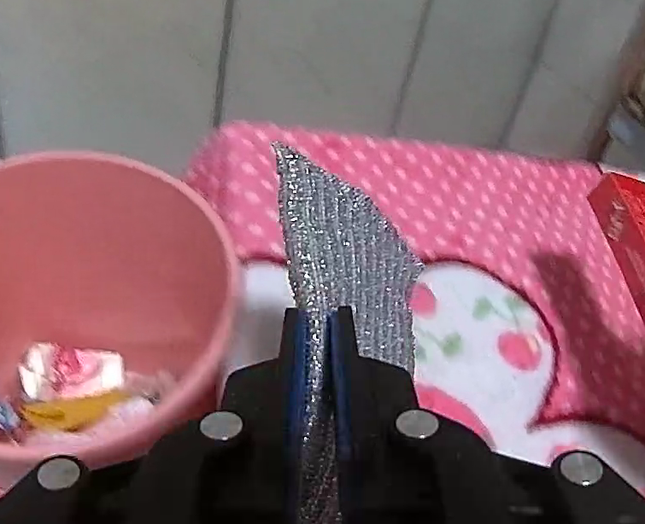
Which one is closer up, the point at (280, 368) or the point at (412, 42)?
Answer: The point at (280, 368)
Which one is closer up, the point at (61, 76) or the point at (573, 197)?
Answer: The point at (573, 197)
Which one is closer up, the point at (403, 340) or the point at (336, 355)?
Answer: The point at (336, 355)
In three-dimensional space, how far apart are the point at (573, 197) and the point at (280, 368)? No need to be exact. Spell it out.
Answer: Sixteen inches
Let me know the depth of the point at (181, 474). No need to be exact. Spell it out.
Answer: Three inches
